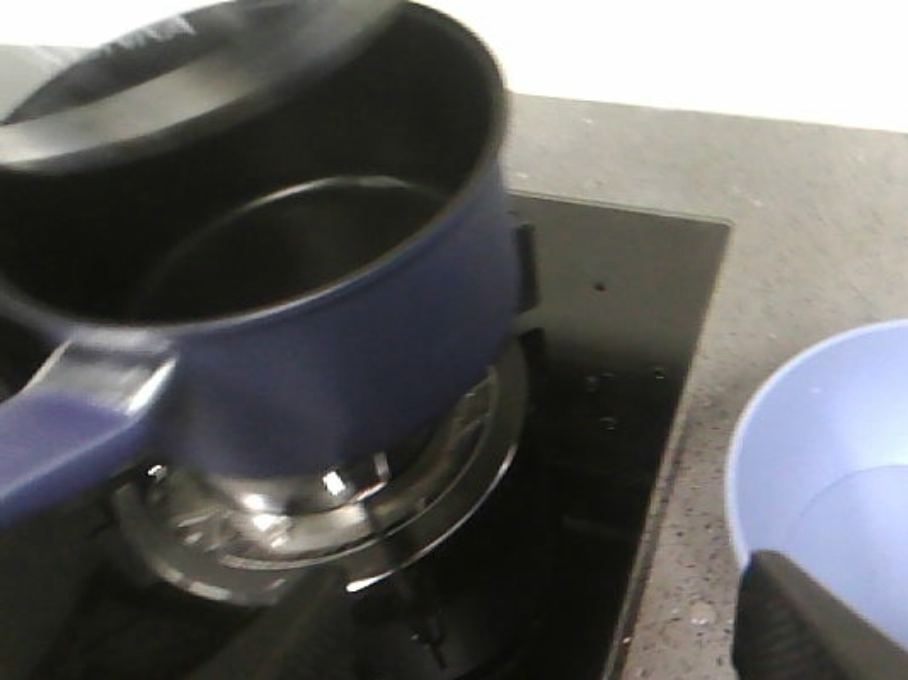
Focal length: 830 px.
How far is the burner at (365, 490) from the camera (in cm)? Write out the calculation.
Actual size ≈ 14.9 cm
Edge pixels: (146, 565), (517, 439)
Apparent size = √((517 - 146)² + (565 - 439)²) = 392 px
Depth = focal length · actual size / apparent size = 830 · 14.9 / 392 = 31.5 cm
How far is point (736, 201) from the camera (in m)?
0.45
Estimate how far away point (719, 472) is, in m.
0.34
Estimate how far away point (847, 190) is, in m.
0.44
